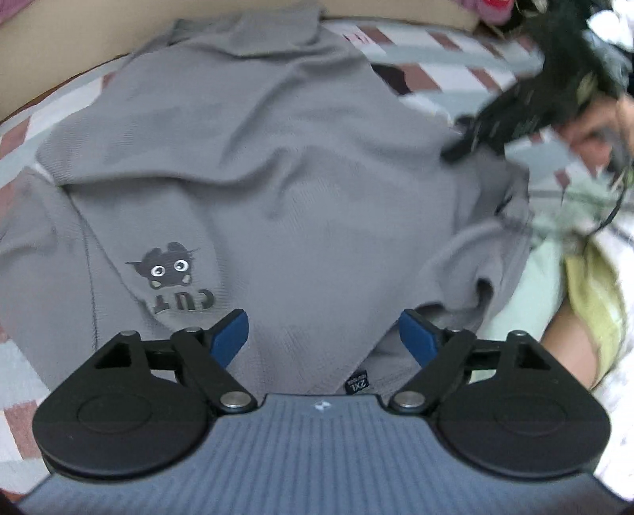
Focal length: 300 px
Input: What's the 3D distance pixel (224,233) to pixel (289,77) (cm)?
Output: 22.7 centimetres
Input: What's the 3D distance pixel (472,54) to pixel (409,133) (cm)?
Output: 47.4 centimetres
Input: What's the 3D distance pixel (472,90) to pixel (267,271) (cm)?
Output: 49.8 centimetres
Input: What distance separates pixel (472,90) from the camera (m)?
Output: About 0.426 metres from the camera.
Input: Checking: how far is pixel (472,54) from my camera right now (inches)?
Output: I'd estimate 19.9 inches.
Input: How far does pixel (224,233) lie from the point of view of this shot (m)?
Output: Maybe 0.228 metres.
